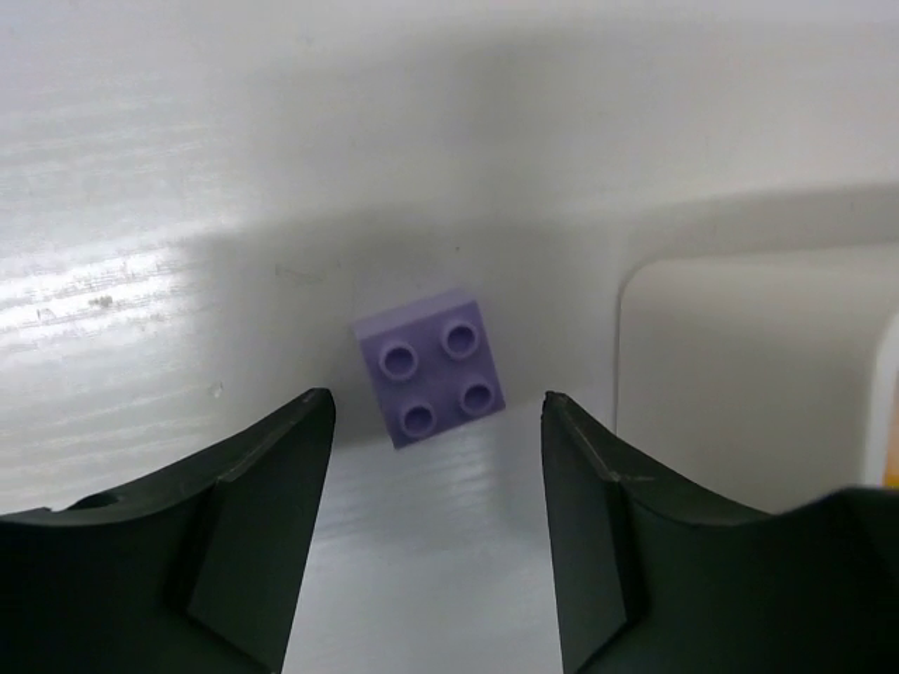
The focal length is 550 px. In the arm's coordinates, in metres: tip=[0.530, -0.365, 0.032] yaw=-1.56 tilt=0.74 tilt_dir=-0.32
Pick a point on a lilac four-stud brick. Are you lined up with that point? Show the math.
Lilac four-stud brick: pixel (430, 368)
Where the gripper would land if lowered vertically: (427, 403)
Error right in the picture ≈ -0.002 m
Error up in the picture ≈ 0.013 m
Picture right, in the arm's axes = (cos(yaw), sin(yaw)) = (cos(-1.56), sin(-1.56)) = (0.011, -1.000)
Picture up, in the arm's axes = (-sin(yaw), cos(yaw)) = (1.000, 0.011)
Move = error right · picture right + error up · picture up = -0.002 · (0.011, -1.000) + 0.013 · (1.000, 0.011) = (0.013, 0.002) m
Target = tip + move = (0.530, -0.365) + (0.013, 0.002) = (0.543, -0.363) m
Length of the move = √(0.013² + 0.002²) = 0.013 m
Lined up (within 0.02 m)? 0.013 < 0.02, so yes
